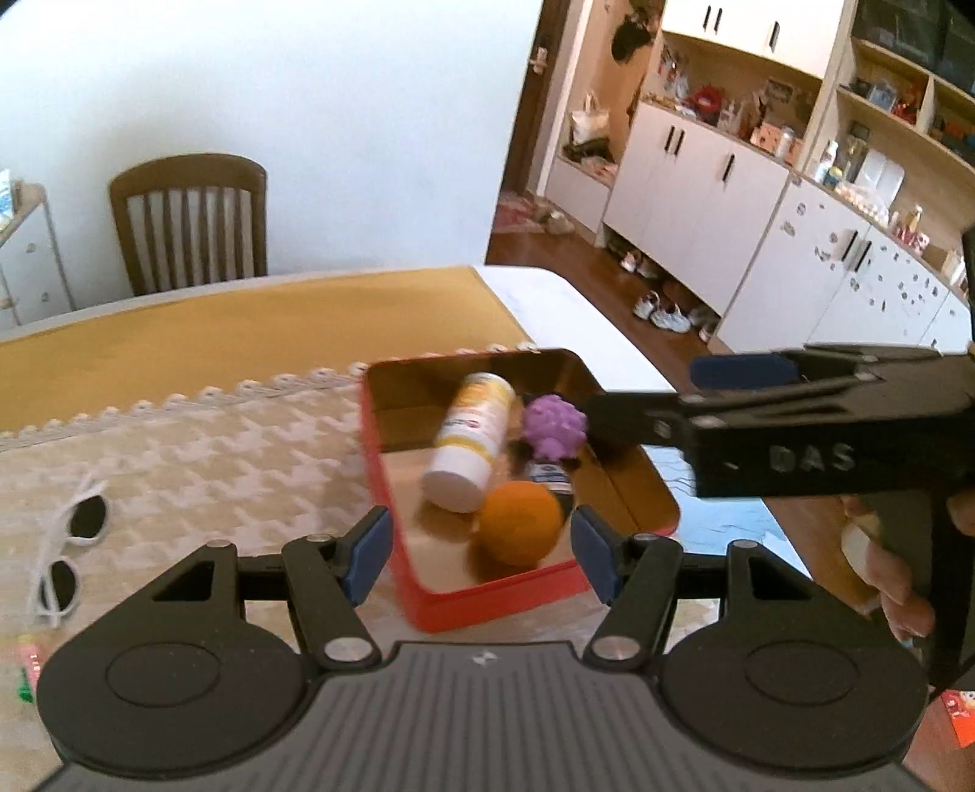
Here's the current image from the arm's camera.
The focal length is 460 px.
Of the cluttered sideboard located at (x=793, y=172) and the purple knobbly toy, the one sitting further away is the cluttered sideboard.
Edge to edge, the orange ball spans 5 centimeters.
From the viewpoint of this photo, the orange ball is 27 centimeters away.
